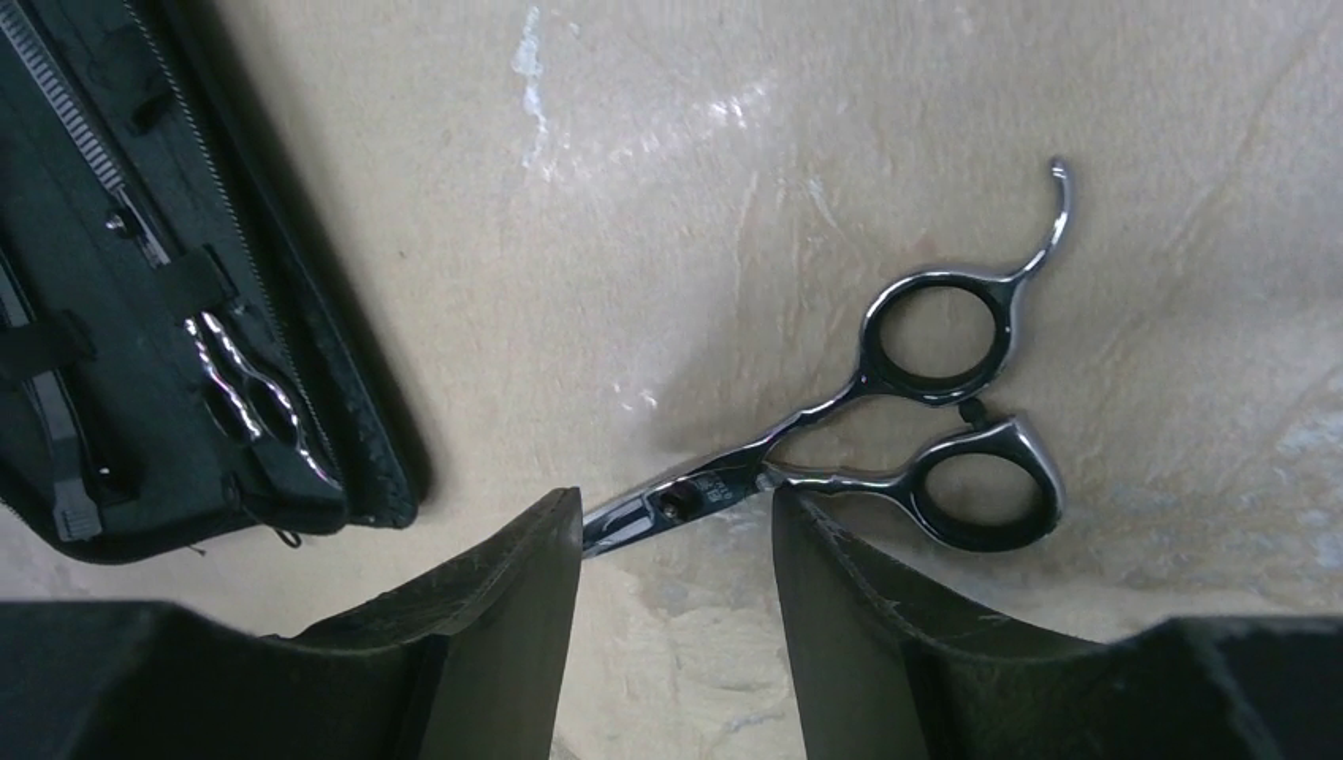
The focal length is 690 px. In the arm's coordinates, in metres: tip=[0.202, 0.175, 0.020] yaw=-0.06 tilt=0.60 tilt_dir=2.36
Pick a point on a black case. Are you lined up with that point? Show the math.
Black case: at (189, 486)
Spot straight below the gripper: (696, 488)
Error right in the image ≈ -0.207 m
Error up in the image ≈ -0.055 m
Image right, in the arm's axes = (cos(yaw), sin(yaw)) = (cos(-0.06), sin(-0.06)) = (0.998, -0.060)
Image up, in the arm's axes = (-sin(yaw), cos(yaw)) = (0.060, 0.998)
Move = error right × image right + error up × image up = -0.207 × (0.998, -0.060) + (-0.055) × (0.060, 0.998) = (-0.210, -0.042) m
Target = tip + move = (0.202, 0.175) + (-0.210, -0.042) = (-0.008, 0.133) m
Length of the move = √((-0.210)² + (-0.042)²) = 0.214 m
Lined up (within 0.02 m)? 0.214 ≥ 0.02, so no
